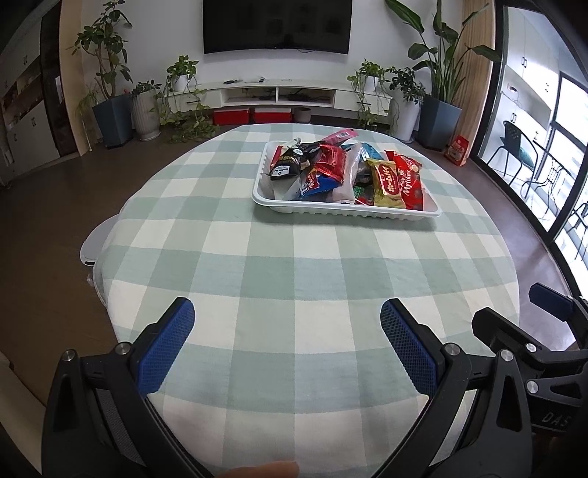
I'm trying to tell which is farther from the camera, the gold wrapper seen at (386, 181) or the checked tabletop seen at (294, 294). gold wrapper
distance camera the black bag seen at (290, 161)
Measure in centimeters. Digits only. 31.5
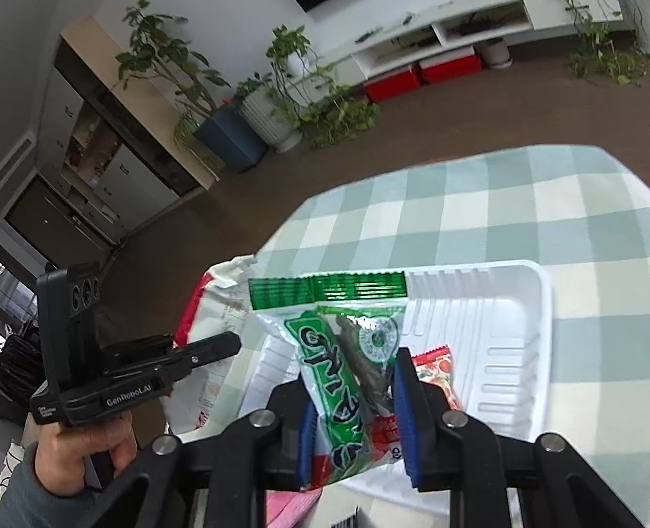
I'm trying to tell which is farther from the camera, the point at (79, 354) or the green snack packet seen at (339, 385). point at (79, 354)
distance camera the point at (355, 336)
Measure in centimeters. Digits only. 10.7
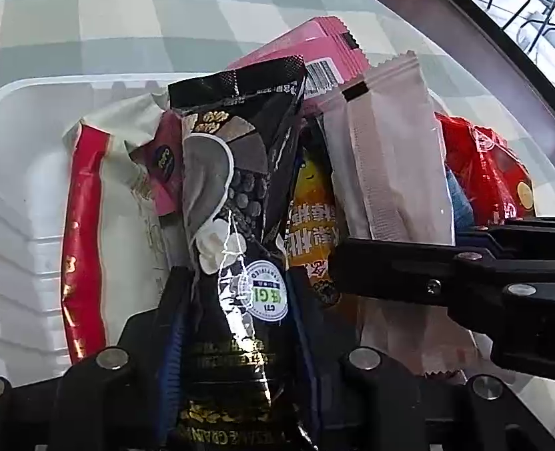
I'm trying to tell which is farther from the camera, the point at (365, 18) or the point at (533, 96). point at (533, 96)
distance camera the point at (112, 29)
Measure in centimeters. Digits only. 23.4
